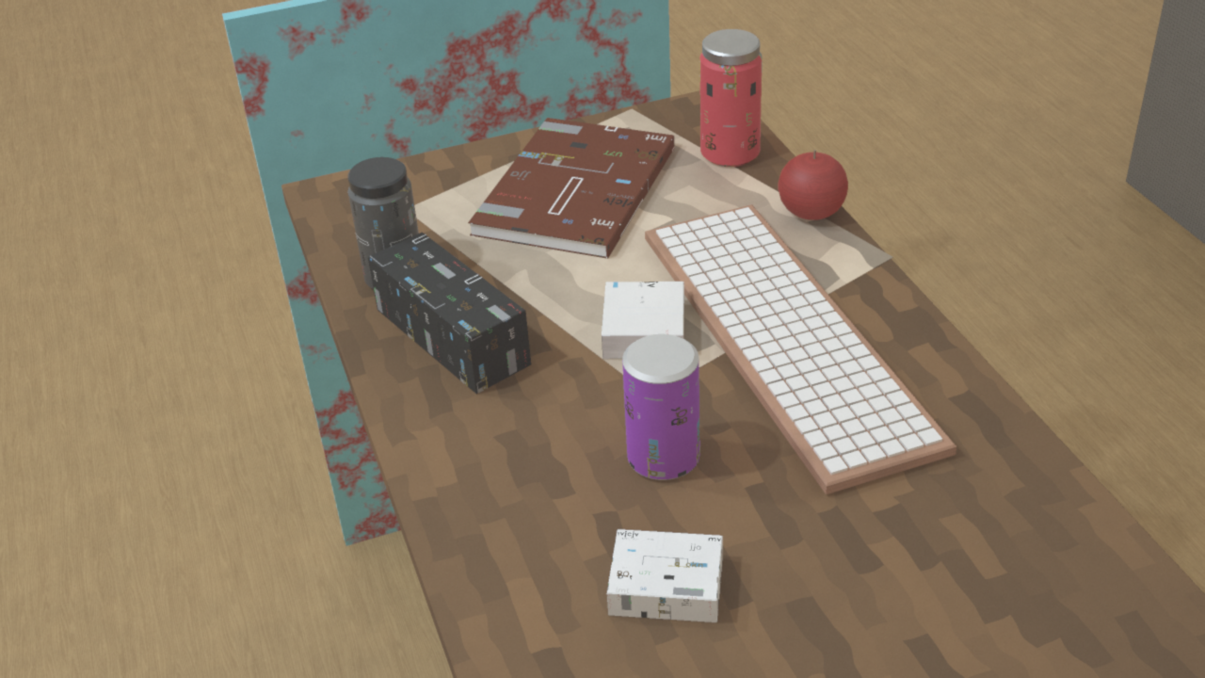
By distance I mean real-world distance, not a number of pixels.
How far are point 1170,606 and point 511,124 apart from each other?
119.6cm

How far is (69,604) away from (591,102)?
3.901 ft

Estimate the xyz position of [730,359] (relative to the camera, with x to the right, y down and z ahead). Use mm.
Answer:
(126, 20, 1411)

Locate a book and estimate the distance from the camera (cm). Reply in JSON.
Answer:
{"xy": [573, 187], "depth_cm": 163.8}

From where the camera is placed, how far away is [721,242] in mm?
1541

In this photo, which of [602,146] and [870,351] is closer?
[870,351]

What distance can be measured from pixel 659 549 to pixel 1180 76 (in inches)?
85.63

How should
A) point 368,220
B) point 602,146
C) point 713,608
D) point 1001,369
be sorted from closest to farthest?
point 713,608 < point 368,220 < point 602,146 < point 1001,369

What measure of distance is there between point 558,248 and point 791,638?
1.931 feet

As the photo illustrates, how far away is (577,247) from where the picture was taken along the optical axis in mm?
1562

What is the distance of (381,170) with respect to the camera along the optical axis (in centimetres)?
146.2

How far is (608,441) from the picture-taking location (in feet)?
4.349

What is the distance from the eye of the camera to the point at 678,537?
1.188 metres

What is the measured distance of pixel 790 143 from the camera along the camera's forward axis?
335.9cm

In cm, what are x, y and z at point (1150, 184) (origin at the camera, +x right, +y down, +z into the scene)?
(118.4, -33.4, 307.5)

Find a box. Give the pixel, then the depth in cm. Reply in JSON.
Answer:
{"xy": [640, 314], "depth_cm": 142.4}

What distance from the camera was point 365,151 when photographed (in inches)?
78.18

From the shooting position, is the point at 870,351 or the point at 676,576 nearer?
the point at 676,576

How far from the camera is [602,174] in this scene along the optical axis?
165.7cm
